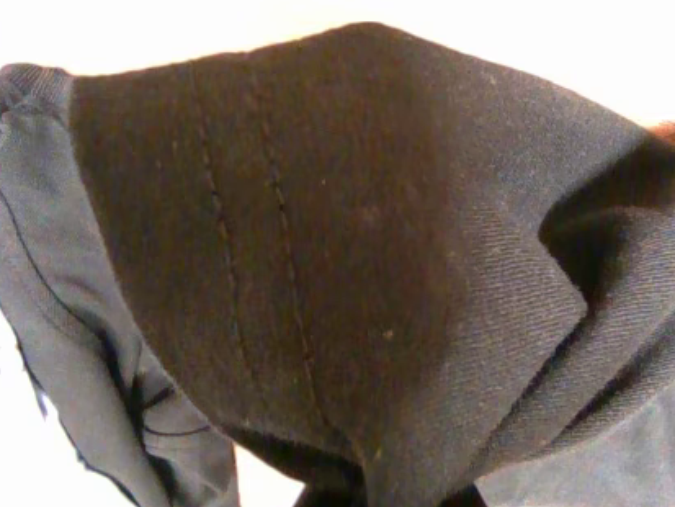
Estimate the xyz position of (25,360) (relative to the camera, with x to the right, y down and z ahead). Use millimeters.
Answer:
(-128, 45, 233)

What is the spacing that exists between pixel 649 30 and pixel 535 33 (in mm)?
43

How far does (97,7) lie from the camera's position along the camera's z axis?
22.0 centimetres

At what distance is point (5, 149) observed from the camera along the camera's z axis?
206 mm

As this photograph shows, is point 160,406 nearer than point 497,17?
No

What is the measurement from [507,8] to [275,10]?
0.089 m

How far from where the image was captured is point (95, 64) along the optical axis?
8.90 inches

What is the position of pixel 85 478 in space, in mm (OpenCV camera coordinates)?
(-110, 99, 244)

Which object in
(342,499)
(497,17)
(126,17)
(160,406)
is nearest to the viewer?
(342,499)

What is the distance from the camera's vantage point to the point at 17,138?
8.15 inches

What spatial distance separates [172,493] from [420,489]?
22.4 centimetres

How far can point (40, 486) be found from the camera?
0.244 meters

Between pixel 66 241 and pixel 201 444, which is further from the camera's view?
pixel 201 444

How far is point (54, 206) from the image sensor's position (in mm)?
217

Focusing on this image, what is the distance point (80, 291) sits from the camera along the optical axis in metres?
0.225

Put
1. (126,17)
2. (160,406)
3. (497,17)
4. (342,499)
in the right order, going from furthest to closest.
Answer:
(160,406), (126,17), (497,17), (342,499)

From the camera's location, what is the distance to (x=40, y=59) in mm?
229

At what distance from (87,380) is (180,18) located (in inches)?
5.96

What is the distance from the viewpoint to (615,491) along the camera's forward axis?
23.9 cm

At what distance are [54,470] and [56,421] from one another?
0.023 meters

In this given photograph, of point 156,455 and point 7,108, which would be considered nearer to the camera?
point 7,108

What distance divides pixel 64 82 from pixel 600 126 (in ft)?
0.688

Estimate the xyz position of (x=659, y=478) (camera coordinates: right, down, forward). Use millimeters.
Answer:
(152, 106, 232)
